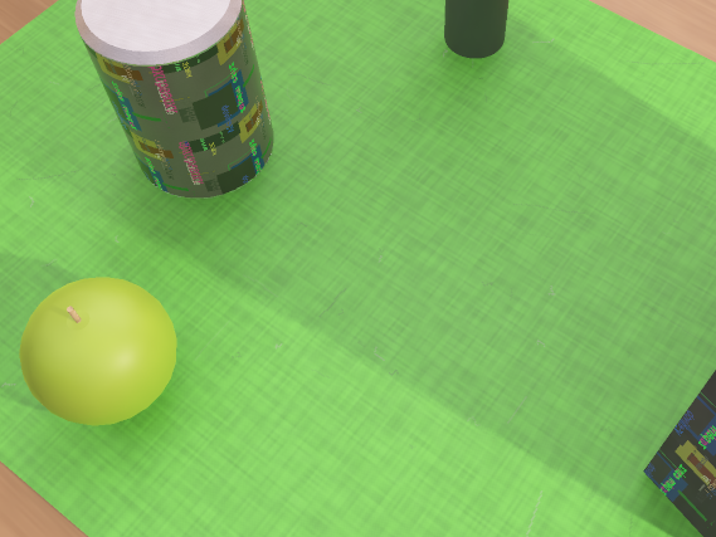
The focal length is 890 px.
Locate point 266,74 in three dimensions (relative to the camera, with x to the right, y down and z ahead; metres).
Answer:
(-0.053, -0.113, 0.523)

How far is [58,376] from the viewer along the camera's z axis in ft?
1.237

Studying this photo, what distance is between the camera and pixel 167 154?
0.444m

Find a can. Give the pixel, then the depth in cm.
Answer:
(179, 68), 39.3 cm

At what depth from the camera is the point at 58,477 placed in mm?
411

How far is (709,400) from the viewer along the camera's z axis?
0.309 metres

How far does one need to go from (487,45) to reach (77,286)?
0.266m

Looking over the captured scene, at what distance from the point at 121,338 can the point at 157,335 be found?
1.7 cm

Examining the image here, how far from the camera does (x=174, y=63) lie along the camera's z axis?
15.33 inches

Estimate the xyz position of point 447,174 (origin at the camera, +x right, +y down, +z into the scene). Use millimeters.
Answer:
(48, -51, 481)

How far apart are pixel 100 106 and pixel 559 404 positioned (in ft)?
0.999

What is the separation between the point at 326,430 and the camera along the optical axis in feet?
1.356

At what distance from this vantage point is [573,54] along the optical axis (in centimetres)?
51.8

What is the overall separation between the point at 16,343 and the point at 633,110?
347 millimetres

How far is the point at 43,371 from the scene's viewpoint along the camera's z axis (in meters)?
0.379
